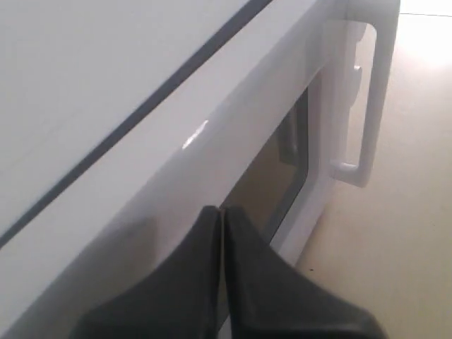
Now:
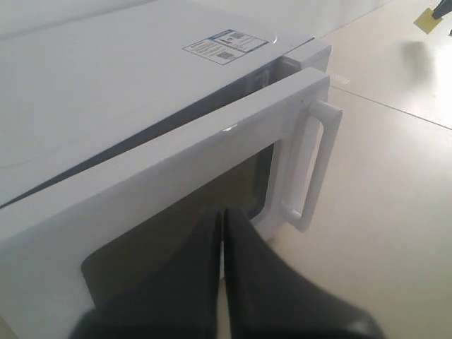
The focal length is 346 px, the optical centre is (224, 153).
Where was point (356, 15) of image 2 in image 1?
out of view
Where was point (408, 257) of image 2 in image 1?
out of view
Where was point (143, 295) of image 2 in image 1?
on the gripper
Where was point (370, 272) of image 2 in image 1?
out of view
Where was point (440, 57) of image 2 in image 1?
out of view
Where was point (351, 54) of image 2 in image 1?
out of view
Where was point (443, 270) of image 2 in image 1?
out of view
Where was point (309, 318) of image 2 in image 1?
on the gripper
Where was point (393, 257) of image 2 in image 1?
out of view
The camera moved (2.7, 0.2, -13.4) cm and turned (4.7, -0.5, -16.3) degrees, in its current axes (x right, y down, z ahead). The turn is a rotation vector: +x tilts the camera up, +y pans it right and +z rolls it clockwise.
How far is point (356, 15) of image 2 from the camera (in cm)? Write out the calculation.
Match in image 1: out of view, so can't triangulate
Depth by eye ≈ 116.8 cm
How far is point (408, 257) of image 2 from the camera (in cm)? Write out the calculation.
Match in image 1: out of view, so can't triangulate
Depth by eye ≈ 44.9 cm
